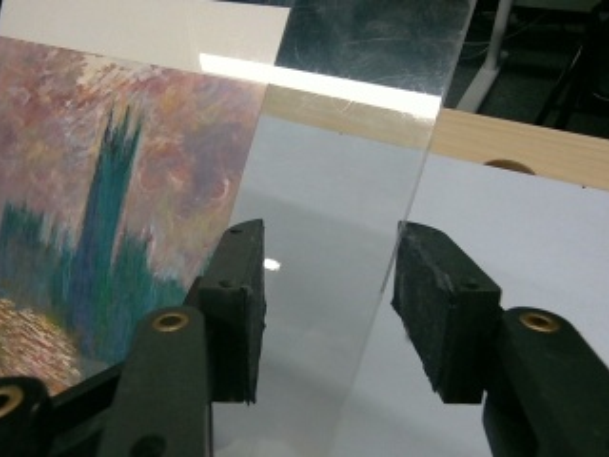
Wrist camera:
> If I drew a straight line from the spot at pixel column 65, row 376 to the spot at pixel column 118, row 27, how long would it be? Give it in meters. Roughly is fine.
In the real scene, the spot at pixel column 65, row 376 and the spot at pixel column 118, row 27 are separated by 0.13 m, point to point.
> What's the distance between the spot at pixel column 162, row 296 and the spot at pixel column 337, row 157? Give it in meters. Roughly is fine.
The distance separating the spot at pixel column 162, row 296 and the spot at pixel column 337, row 157 is roughly 0.07 m.
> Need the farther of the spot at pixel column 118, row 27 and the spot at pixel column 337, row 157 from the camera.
Looking at the spot at pixel column 118, row 27 and the spot at pixel column 337, row 157, the one further back is the spot at pixel column 118, row 27.
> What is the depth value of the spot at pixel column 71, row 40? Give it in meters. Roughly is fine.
The photo places the spot at pixel column 71, row 40 at a depth of 0.16 m.
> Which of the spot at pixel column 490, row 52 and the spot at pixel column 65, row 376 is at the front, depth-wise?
When the spot at pixel column 490, row 52 and the spot at pixel column 65, row 376 are compared by distance to the camera, the closer is the spot at pixel column 65, row 376.
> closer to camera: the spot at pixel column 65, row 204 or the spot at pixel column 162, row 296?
Of the spot at pixel column 65, row 204 and the spot at pixel column 162, row 296, the shallower in depth is the spot at pixel column 162, row 296.
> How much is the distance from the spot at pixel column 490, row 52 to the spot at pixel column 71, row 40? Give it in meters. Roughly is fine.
Between the spot at pixel column 490, row 52 and the spot at pixel column 71, row 40, the distance is 1.64 m.
